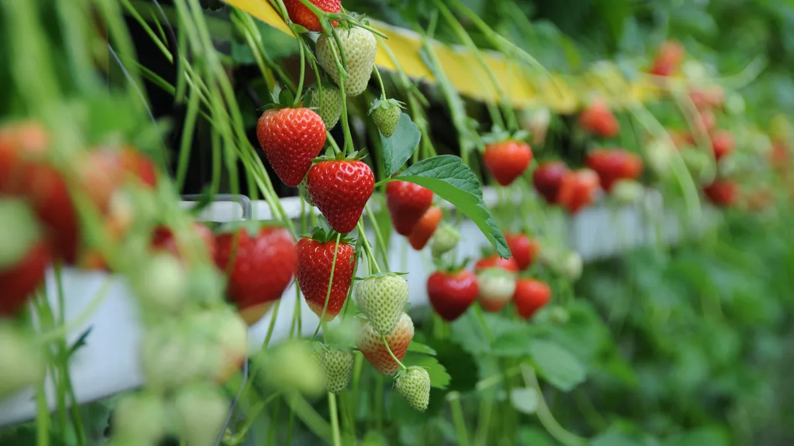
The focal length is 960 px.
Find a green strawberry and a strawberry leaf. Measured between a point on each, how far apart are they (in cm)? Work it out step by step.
Green strawberry: pixel (353, 57), depth ~ 48.0 cm
Strawberry leaf: pixel (456, 193), depth ~ 50.0 cm
Offset in the image plane ~ 8.5 cm
Depth offset = 50.0 - 48.0 = 2.0 cm
Straight-line distance = sqrt(offset in the image plane**2 + depth offset**2) = sqrt(8.5**2 + 2.0**2) = 8.7 cm
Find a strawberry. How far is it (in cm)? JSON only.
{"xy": [253, 267], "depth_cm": 42.5}
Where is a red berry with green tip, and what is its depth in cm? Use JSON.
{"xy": [321, 275], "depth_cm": 49.3}
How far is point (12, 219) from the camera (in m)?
0.306
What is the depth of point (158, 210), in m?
0.337
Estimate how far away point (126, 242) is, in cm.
33.1
